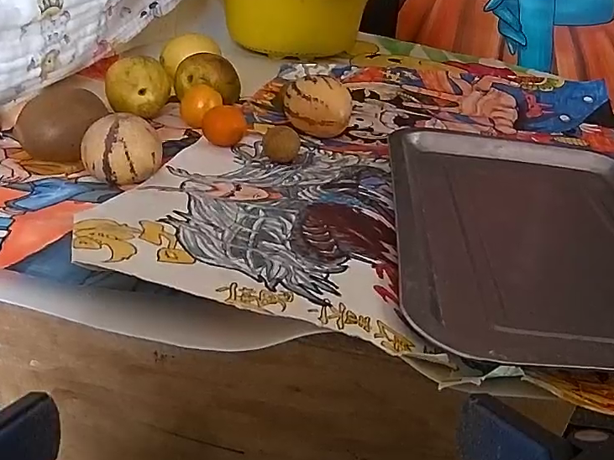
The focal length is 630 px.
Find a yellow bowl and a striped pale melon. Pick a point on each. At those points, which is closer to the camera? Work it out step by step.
Yellow bowl: at (306, 23), depth ≈ 70.8 cm
Striped pale melon: at (119, 148), depth ≈ 36.0 cm
Compare the depths: 36.0 < 70.8
Closer to the camera: striped pale melon
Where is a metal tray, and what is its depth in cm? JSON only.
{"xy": [535, 253], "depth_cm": 33.3}
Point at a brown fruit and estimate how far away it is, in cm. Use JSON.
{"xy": [54, 121], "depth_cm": 38.1}
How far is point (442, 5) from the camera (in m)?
1.04
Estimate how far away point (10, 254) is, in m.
0.28
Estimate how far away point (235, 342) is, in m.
0.24
